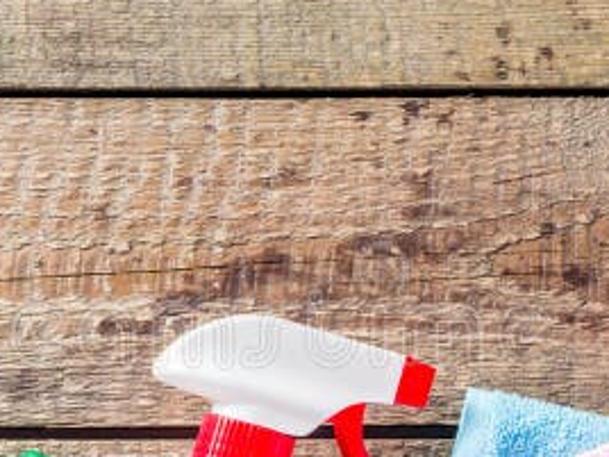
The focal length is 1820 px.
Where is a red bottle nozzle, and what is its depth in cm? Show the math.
Pixel: (285, 399)
Opposite edges: (157, 376), (426, 401)
Size in the image = √((426 - 157)² + (401 - 376)²) = 270 px
Physical size ≈ 10.1 cm
Distance from the camera = focal length × physical size / size in the image = 1820 × 10.1 / 270 = 68.1 cm
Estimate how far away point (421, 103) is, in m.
0.776
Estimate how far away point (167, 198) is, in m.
0.769
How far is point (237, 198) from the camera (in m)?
0.770
